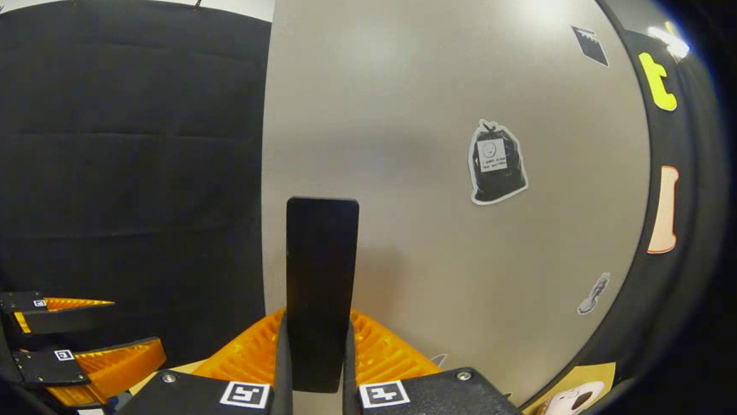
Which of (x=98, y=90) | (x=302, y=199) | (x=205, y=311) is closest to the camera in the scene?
(x=302, y=199)

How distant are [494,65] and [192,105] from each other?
0.733m

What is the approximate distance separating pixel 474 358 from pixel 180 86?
2.784 feet

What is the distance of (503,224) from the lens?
5.63 inches

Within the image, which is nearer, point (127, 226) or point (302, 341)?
point (302, 341)

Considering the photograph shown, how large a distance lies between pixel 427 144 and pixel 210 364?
17.2 centimetres

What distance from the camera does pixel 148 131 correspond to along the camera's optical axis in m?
0.490

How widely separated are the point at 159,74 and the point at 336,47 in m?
0.659

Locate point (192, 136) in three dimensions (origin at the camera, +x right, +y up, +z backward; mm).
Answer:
(-461, 213, -580)

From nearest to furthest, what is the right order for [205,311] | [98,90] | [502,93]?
1. [502,93]
2. [98,90]
3. [205,311]

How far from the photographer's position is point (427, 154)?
0.163m

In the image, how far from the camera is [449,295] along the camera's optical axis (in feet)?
0.536

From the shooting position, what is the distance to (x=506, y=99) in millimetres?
131

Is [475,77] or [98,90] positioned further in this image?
[98,90]

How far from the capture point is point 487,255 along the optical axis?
0.489 feet

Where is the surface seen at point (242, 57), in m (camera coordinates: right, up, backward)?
(-0.373, 0.534, -0.650)

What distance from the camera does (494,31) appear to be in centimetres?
12.3

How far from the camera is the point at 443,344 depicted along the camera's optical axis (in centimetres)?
16.6

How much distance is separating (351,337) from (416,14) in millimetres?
230

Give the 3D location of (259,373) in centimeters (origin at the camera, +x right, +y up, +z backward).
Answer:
(-3.6, -7.3, -7.7)

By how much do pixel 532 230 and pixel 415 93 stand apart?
11.9cm

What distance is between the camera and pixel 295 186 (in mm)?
219

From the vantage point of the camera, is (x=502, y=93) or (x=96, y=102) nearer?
(x=502, y=93)
